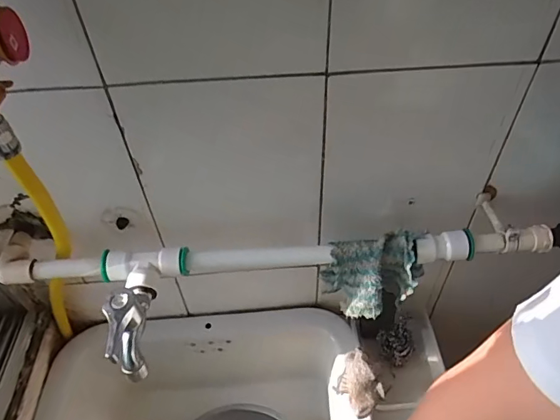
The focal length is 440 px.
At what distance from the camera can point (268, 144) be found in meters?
0.515

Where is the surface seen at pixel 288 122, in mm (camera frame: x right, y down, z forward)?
(9, -95, 484)

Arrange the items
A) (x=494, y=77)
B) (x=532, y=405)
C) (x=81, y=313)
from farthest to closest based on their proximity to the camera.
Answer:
(x=81, y=313) > (x=494, y=77) > (x=532, y=405)

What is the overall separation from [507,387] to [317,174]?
31.8 cm

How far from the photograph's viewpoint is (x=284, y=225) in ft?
2.018

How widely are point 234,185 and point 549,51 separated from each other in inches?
14.52

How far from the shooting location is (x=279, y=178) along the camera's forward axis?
560 mm

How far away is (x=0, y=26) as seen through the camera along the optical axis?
0.956 ft

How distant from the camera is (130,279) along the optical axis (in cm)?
46.4

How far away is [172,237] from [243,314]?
0.188 metres

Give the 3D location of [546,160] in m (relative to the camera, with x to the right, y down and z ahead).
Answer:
(0.327, -0.061, 0.533)

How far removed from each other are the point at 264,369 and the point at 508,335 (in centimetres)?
53.3

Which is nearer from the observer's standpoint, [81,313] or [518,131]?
[518,131]

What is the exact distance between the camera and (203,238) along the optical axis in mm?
613

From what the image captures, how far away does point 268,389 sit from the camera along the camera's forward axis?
2.622ft

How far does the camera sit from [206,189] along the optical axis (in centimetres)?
56.8

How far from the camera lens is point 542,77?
432 millimetres

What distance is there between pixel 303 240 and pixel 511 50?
36.1 cm

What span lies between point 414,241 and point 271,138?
0.197 metres

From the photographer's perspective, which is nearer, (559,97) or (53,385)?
(559,97)

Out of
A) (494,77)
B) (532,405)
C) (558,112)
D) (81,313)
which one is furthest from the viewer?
(81,313)

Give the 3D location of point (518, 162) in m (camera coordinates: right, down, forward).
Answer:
(0.293, -0.058, 0.534)
